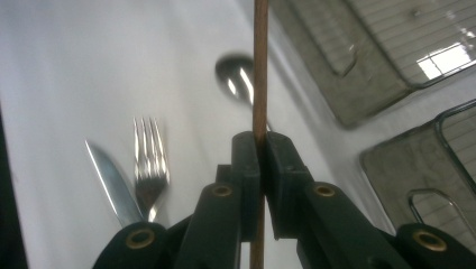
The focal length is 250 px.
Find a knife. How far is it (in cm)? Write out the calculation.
Location: (121, 200)
Opposite edges: (103, 185), (121, 177)
Span in the image = √((121 - 103)² + (185 - 177)²) = 20 px
Actual span ≈ 1.5 cm
Distance from the camera = focal length × actual span / span in the image = 250 × 1.5 / 20 = 18.8 cm
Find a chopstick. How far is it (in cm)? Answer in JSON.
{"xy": [259, 102], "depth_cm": 8.6}
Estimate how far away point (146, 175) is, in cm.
17.7
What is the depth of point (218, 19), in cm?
22.4
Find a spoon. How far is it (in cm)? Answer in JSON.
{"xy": [234, 67], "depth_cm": 20.9}
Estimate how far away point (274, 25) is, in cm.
22.4
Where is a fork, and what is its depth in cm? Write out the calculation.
Location: (150, 169)
Opposite edges: (134, 170), (167, 169)
Span in the image = √((167 - 134)² + (170 - 169)²) = 33 px
Actual span ≈ 2.4 cm
Distance from the camera = focal length × actual span / span in the image = 250 × 2.4 / 33 = 18.2 cm
